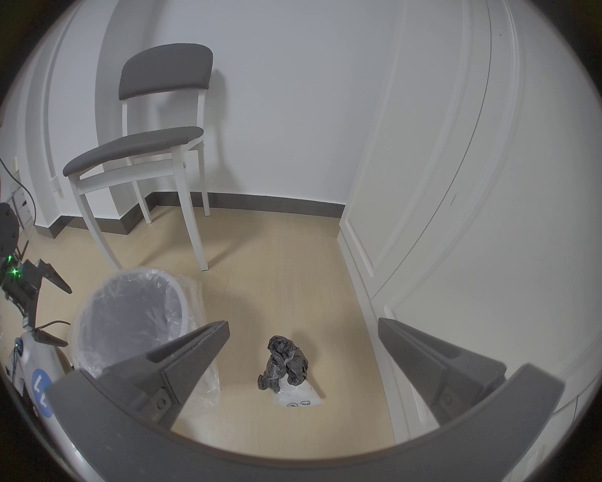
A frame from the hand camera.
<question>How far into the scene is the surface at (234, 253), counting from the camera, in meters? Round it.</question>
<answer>Depth: 0.63 meters.</answer>
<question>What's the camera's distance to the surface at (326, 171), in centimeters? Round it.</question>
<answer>The surface at (326, 171) sits about 79 centimeters away.</answer>
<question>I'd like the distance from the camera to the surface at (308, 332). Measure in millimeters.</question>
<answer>It's about 441 millimeters away.</answer>
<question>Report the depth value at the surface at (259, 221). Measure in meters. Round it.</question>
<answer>Looks like 0.82 meters.</answer>
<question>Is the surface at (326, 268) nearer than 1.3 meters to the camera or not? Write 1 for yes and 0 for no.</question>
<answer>1</answer>
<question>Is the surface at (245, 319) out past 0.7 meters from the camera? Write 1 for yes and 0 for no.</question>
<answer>0</answer>
